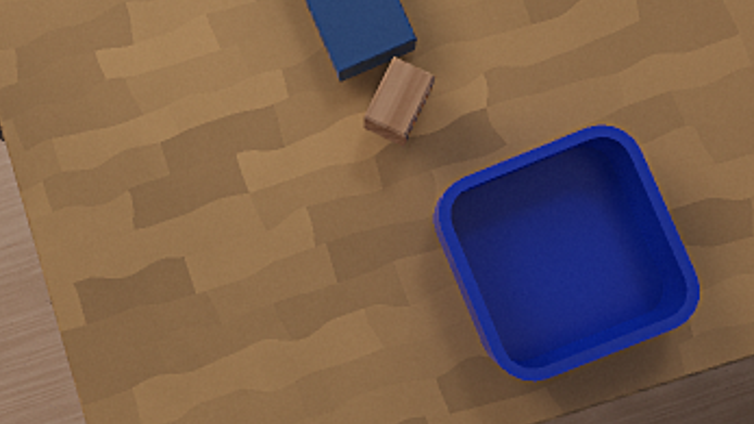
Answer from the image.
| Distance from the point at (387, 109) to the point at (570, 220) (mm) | 114 mm |
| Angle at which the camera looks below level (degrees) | 87° |
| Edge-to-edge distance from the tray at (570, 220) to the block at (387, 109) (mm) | 32 mm |
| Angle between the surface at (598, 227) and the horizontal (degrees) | 0° |
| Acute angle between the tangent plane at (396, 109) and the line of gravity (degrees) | 90° |
